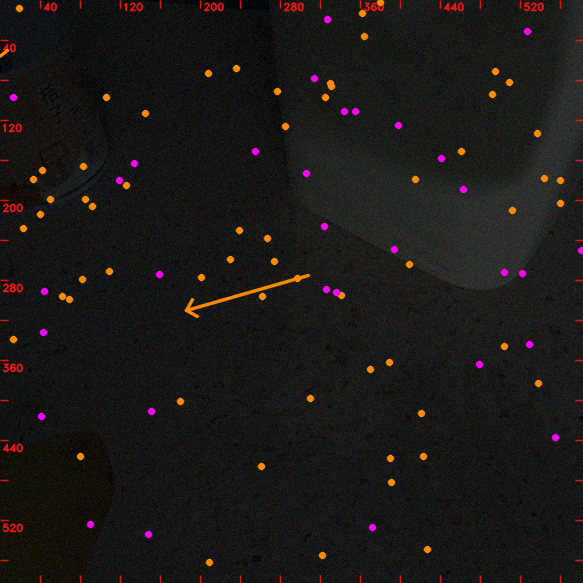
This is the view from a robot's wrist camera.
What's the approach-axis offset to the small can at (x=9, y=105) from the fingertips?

139 millimeters

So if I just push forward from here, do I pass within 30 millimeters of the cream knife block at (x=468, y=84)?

no

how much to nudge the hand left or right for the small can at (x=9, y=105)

left: 138 millimeters

